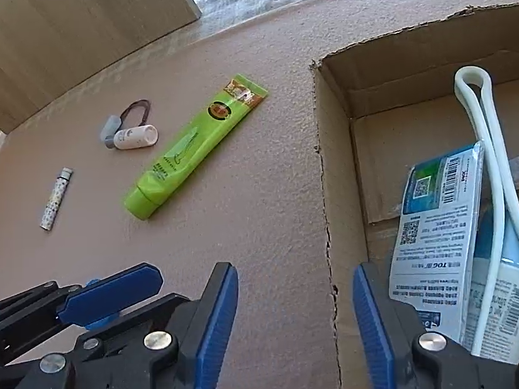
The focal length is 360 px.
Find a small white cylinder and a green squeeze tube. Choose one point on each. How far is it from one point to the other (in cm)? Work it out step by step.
Small white cylinder: pixel (143, 136), depth ≈ 32.7 cm
Green squeeze tube: pixel (241, 96), depth ≈ 30.7 cm
Offset in the image plane ≈ 10.3 cm
Depth offset = 32.7 - 30.7 = 2.0 cm
Distance = √(offset in the image plane² + depth offset²) = √(10.3² + 2.0²) = 10.5 cm
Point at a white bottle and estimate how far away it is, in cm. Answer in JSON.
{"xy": [518, 294], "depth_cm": 13.8}
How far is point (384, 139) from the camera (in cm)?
23.3
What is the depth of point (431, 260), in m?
0.164
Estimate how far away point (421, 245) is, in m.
0.175
